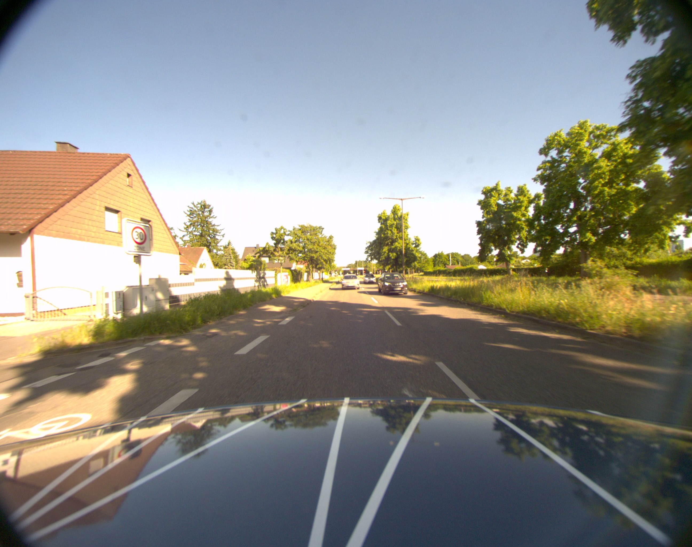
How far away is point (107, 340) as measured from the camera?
6.01 m

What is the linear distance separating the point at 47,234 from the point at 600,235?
35.9m

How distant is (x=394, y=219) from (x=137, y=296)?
32688 millimetres

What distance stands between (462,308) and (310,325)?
23.5ft

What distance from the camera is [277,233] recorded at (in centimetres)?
2043

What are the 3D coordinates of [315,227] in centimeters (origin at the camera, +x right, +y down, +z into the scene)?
(-481, -728, 3675)

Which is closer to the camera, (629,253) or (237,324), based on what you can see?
(237,324)

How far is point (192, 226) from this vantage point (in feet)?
215

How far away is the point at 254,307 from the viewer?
1191cm

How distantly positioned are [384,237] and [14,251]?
35.1 metres

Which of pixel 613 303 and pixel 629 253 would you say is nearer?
pixel 613 303

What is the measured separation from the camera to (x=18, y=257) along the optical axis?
8810 millimetres

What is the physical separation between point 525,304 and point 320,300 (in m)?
11.4

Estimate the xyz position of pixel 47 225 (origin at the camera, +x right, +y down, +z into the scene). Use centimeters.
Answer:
(-1098, -186, 889)

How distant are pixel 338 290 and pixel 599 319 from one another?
20145mm

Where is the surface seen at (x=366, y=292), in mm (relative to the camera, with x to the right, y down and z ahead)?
(1680, 1398, 21649)

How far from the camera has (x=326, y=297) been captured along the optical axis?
1783cm

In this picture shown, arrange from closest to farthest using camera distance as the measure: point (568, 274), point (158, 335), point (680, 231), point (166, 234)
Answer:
point (158, 335) → point (166, 234) → point (680, 231) → point (568, 274)

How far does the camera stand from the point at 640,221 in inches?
632

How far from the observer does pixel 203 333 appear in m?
7.52

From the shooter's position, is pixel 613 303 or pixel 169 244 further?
pixel 169 244

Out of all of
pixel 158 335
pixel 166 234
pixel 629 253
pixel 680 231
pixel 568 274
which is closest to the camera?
pixel 158 335

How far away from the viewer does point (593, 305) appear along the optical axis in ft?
20.2
